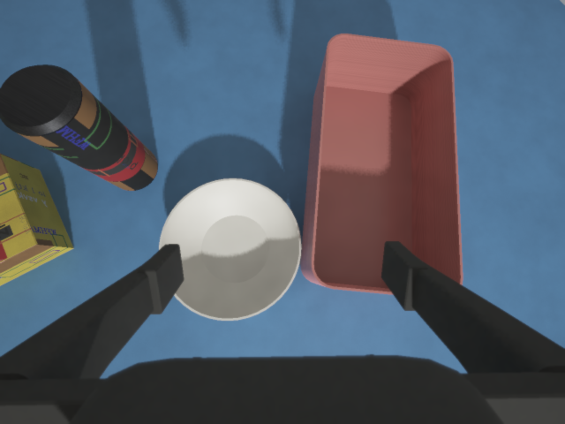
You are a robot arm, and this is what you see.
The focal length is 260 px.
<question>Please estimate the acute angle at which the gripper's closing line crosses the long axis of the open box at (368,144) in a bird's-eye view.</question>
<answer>Approx. 84°</answer>
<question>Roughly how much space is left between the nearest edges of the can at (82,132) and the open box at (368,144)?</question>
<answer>Approx. 17.1 cm</answer>
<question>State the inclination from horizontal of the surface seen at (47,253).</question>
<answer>Approx. 90°</answer>
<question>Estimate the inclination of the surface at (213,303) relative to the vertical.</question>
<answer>Approx. 41°</answer>
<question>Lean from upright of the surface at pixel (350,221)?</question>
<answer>Approx. 90°</answer>
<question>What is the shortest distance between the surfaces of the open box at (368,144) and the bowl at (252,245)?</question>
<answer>Approx. 0.4 cm</answer>
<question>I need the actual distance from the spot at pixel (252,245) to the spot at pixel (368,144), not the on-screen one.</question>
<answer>Approx. 18.5 cm</answer>
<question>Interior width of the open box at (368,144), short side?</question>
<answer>Approx. 12.3 cm</answer>
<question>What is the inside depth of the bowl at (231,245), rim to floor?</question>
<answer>Approx. 3.4 cm</answer>
